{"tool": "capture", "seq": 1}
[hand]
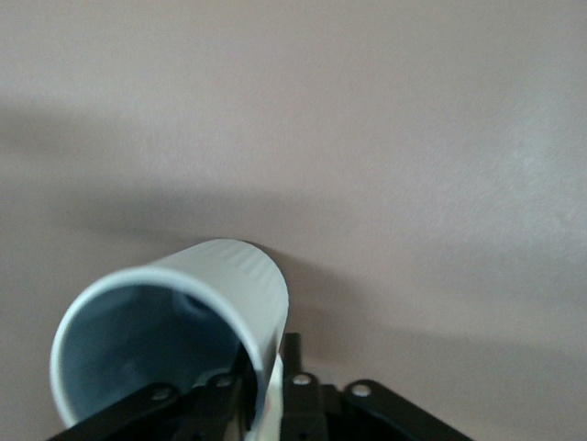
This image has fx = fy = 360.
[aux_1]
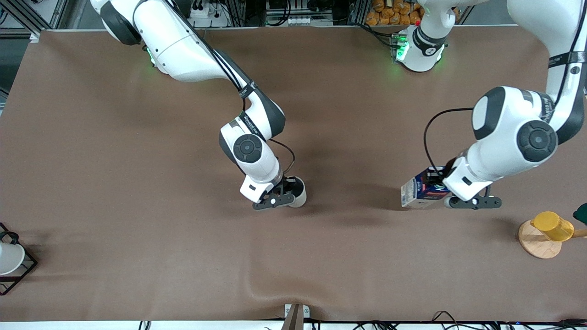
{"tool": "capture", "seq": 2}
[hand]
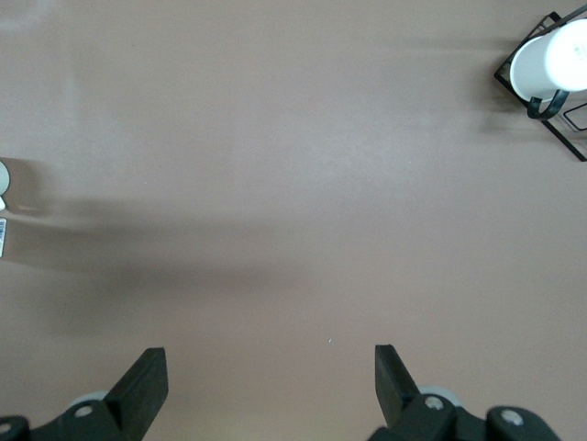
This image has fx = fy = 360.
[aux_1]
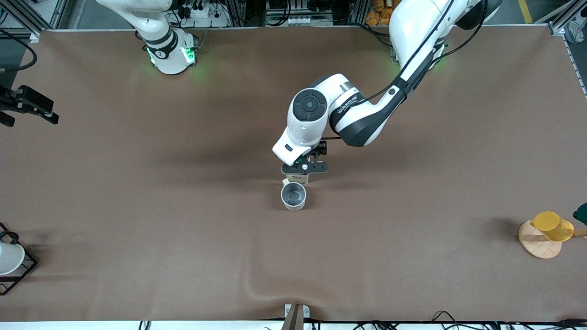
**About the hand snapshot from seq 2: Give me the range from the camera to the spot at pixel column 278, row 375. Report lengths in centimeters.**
Around 67.0 cm

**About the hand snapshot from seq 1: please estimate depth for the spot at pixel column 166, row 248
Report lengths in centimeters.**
Around 22.5 cm

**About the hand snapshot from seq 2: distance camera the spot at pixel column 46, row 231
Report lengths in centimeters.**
Around 64.1 cm

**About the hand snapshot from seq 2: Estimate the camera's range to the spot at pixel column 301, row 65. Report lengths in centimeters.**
Around 59.9 cm

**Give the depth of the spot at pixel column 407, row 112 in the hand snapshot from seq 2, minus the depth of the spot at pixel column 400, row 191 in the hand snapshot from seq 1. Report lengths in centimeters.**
40.1 cm

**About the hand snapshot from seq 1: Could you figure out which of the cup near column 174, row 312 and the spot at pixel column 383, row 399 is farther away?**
The cup near column 174, row 312

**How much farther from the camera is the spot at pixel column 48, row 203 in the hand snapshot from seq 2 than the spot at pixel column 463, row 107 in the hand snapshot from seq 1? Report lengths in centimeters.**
43.7 cm

